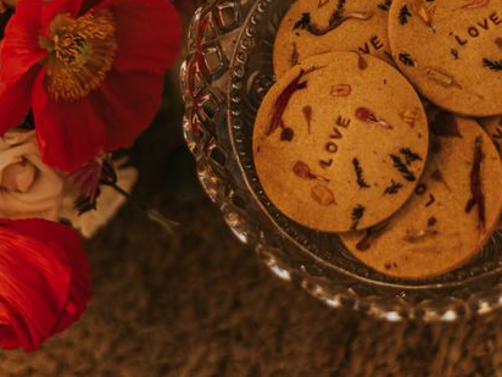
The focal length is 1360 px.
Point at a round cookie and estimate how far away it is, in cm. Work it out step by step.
Location: (340, 142)
Edge pixels: (299, 222), (380, 60)
Size in the image = √((380 - 299)² + (222 - 60)²) = 181 px
Physical size ≈ 6.9 cm
Distance = focal length · physical size / size in the image = 1360 · 6.9 / 181 = 51.8 cm
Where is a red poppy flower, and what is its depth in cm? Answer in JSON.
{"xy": [88, 61], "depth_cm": 52.7}
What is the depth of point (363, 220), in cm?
51.6
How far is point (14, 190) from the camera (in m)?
0.523
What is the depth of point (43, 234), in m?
0.494
